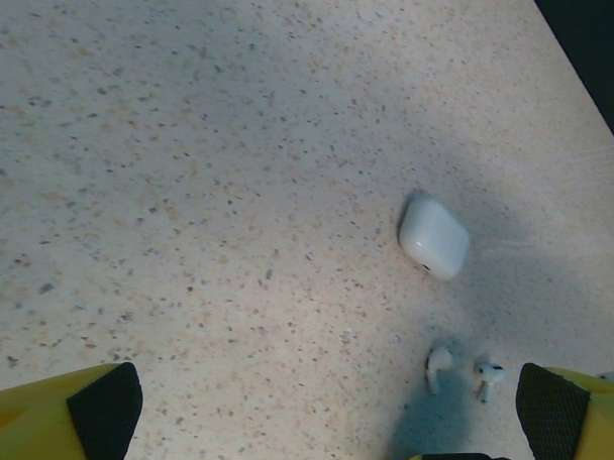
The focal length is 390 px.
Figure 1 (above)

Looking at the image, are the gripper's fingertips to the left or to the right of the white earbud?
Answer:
Left
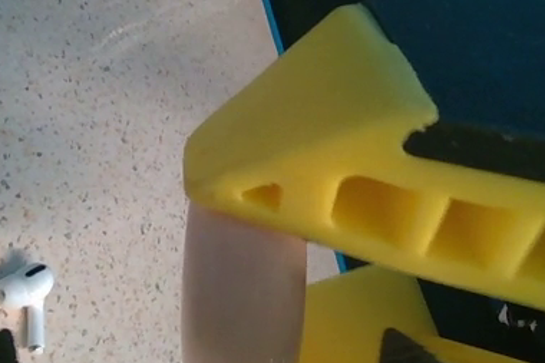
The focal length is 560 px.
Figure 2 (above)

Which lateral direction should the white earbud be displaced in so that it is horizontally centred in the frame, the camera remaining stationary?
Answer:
Right
